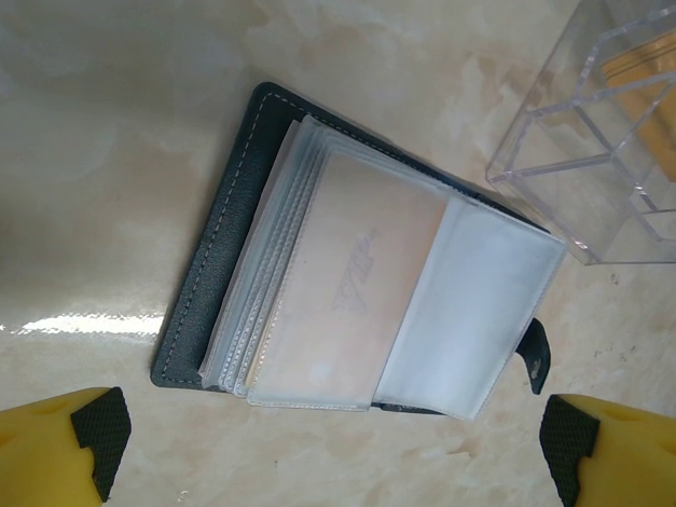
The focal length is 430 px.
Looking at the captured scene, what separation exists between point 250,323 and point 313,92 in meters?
0.079

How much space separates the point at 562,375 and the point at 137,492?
0.807 feet

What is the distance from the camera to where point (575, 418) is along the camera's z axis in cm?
8.3

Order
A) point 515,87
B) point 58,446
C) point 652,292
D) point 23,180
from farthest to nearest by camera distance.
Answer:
point 652,292, point 515,87, point 23,180, point 58,446

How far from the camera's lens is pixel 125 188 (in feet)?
0.395

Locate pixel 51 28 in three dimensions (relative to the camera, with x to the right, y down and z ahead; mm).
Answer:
(-70, -55, 102)

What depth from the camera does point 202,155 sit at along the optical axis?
128 millimetres

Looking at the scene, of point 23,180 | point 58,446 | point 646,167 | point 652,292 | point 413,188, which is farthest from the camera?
point 652,292

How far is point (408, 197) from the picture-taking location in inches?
6.07

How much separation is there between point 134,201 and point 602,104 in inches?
8.33

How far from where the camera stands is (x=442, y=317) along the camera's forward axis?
17.9 cm

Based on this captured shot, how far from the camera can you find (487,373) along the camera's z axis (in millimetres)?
201

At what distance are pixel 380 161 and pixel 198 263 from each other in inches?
2.74

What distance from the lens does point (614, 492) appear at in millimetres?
72

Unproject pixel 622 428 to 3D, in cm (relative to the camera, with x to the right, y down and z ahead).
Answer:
(4.9, 3.0, 7.3)

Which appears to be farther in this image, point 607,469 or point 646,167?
point 646,167

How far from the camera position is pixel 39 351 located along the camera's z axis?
12.2 cm

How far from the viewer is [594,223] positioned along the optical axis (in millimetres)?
234

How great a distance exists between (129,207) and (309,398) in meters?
0.094

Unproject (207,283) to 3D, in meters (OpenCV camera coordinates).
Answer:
(-0.043, 0.010, 0.138)

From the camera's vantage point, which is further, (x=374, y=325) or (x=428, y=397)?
(x=428, y=397)

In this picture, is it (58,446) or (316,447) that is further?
(316,447)

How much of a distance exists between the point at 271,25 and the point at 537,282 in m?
0.151
